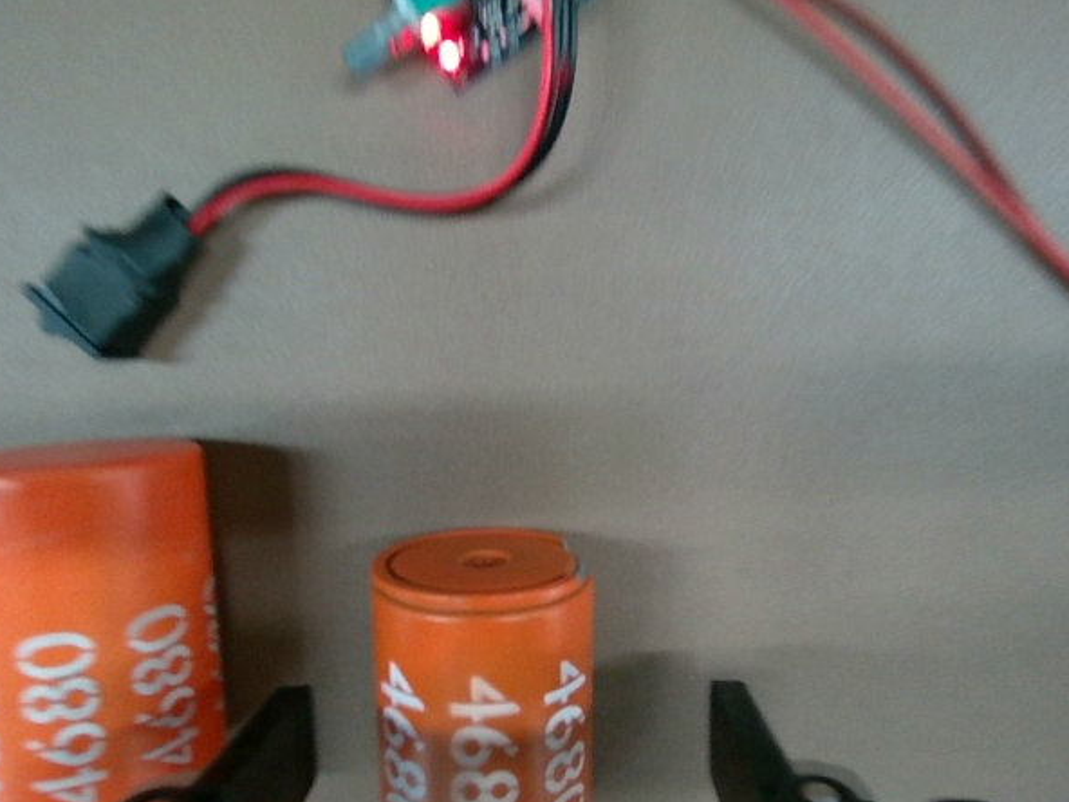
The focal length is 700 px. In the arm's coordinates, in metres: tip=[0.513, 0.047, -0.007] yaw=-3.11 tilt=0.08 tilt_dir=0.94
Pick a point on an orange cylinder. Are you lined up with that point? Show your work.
Orange cylinder: at (483, 611)
Where the gripper would land: (514, 702)
Error right in the picture ≈ -0.001 m
Error up in the picture ≈ 0.038 m
Picture right, in the arm's axes = (cos(yaw), sin(yaw)) = (cos(-3.11), sin(-3.11)) = (-1.000, -0.032)
Picture up, in the arm's axes = (-sin(yaw), cos(yaw)) = (0.032, -1.000)
Move = error right * picture right + error up * picture up = -0.001 * (-1.000, -0.032) + 0.038 * (0.032, -1.000) = (0.002, -0.038) m
New position = tip + move = (0.513, 0.047) + (0.002, -0.038) = (0.515, 0.009) m
Length of the move = sqrt(0.002^2 + (-0.038)^2) = 0.038 m
Lined up (within 0.02 m)? 0.038 >= 0.02, so no
